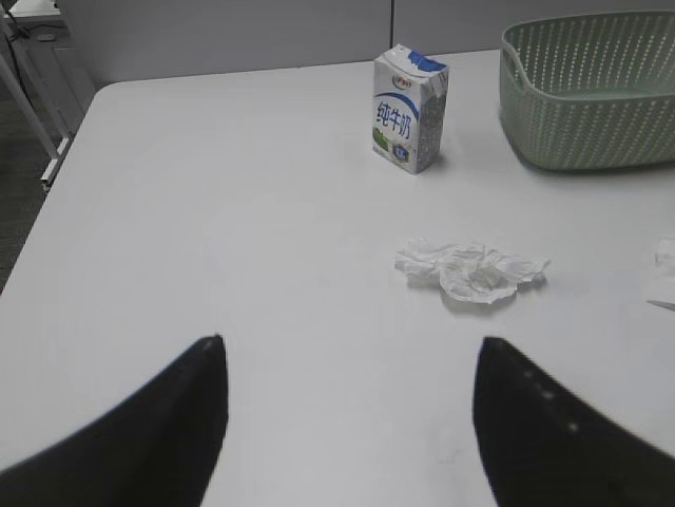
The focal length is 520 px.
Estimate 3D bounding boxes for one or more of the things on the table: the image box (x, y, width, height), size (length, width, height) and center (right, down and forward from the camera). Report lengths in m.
crumpled white tissue: [394, 239, 155, 65], [0.115, 0.055, 0.025], [0.105, 0.015, 0.428] m

